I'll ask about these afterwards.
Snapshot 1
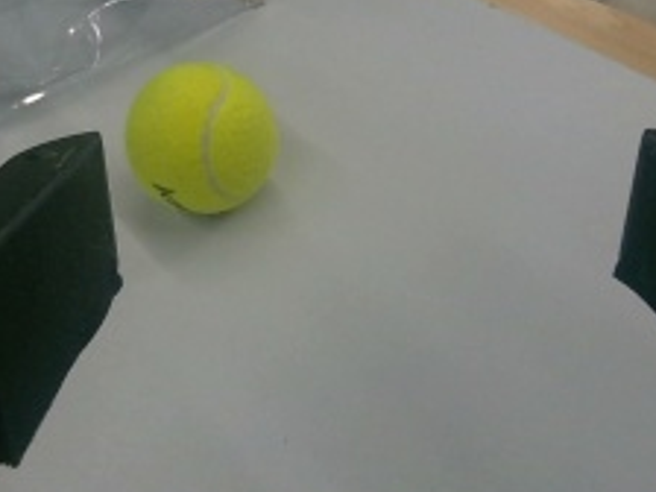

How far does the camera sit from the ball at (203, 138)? The estimated depth of the ball at (203, 138) from the camera is 258 mm.
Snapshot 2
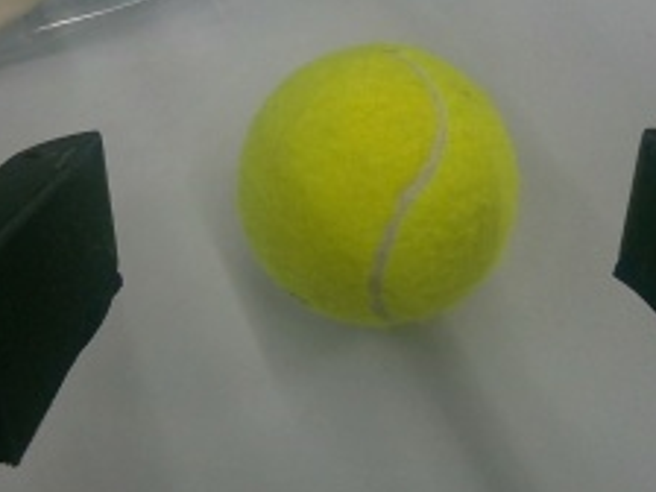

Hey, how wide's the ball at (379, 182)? The ball at (379, 182) is approximately 63 mm in width.
